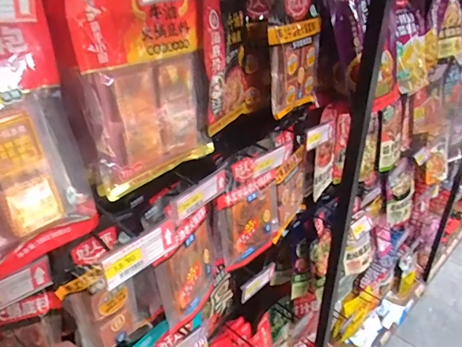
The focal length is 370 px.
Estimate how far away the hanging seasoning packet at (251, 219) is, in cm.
75.5
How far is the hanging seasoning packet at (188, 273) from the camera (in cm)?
64.9
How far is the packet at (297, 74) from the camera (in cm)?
72.6
